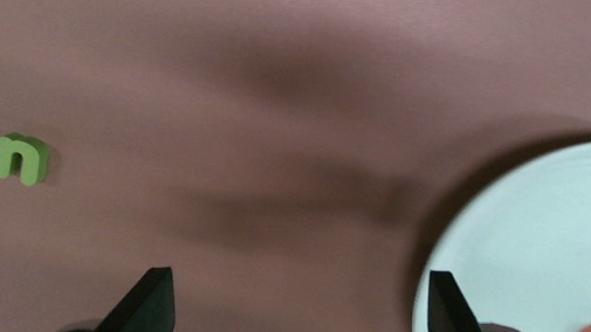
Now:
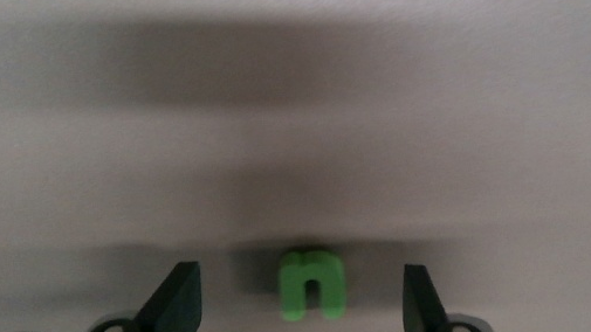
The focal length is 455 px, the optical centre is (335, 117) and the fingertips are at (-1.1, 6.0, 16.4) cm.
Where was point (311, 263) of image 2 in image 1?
[19, 140]
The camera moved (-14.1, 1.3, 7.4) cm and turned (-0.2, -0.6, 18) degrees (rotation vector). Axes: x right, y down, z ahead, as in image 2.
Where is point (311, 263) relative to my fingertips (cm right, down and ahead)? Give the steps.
Same point in image 1: (19, 140)
Lens distortion: small
With the camera's turn undone = (19, 140) rotated by (0.2, 0.6, -18) degrees = (48, 233)
Disparity in x = 48 - 311 = -263 px
Pixels from centre = 48 - 335 = -287 px
Depth = (focal length * move right - pixels from centre * move ahead) / disparity = (455 * (-14.1) - (-287) * 7.4) / (-263) = (-6415.5 - (-2123.8)) / (-263) = -4291.7 / (-263) = 16.3 cm
Right of the camera = (x - centre x) * depth / focal length = (311 - 335) * 16.3 / 455 = -0.9 cm
Down from the camera = (y - centre y) * depth / focal length = (263 - 117) * 16.3 / 455 = 5.2 cm
From the fingertips = (right, down, depth) - fingertips = (-0.9, 5.2, 16.3) - (-1.1, 6.0, 16.4) = (0.2, -0.8, -0.1) cm
Between the fingers? yes
